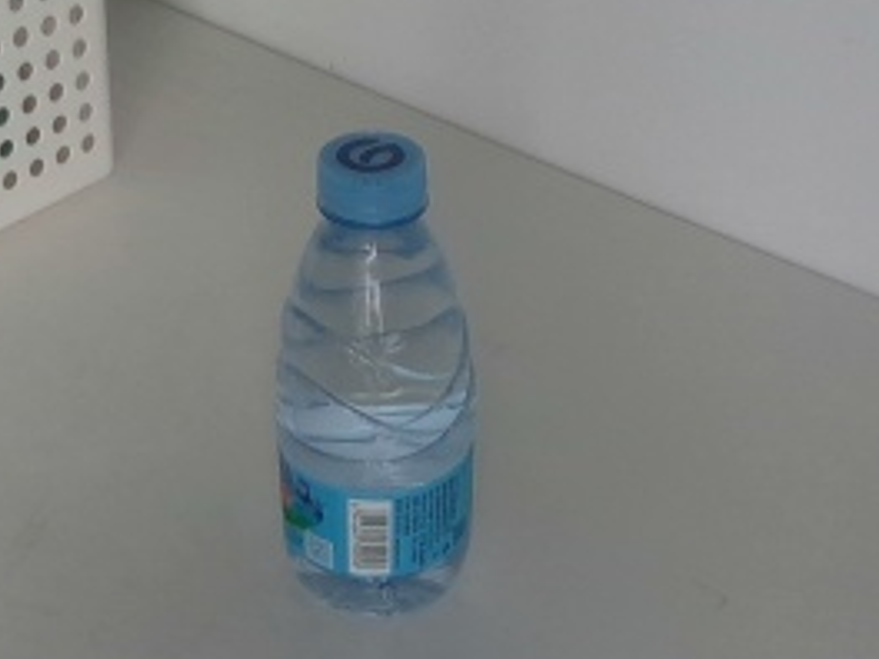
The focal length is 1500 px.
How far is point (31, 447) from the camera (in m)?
0.575
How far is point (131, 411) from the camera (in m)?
0.595
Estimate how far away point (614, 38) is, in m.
0.709
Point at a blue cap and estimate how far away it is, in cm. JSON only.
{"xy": [374, 164], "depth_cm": 43.1}
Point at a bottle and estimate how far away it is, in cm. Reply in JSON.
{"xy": [374, 374], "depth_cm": 45.1}
